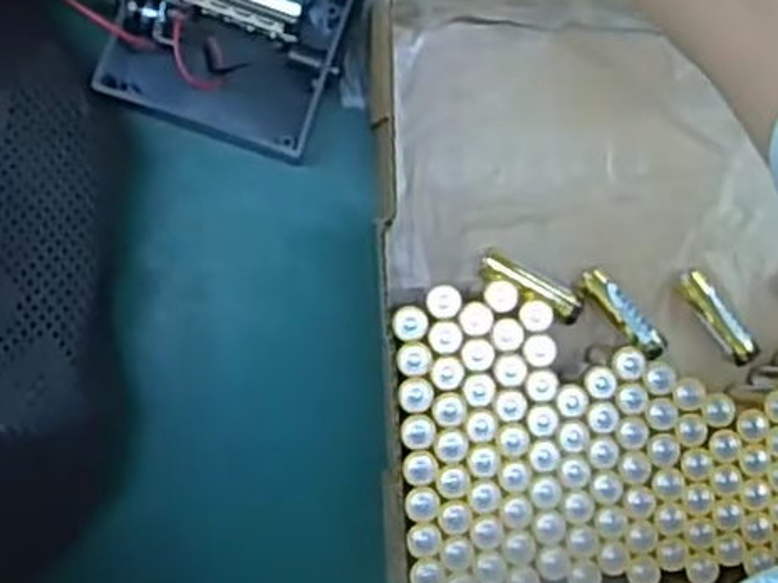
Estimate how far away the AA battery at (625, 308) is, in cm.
47.7
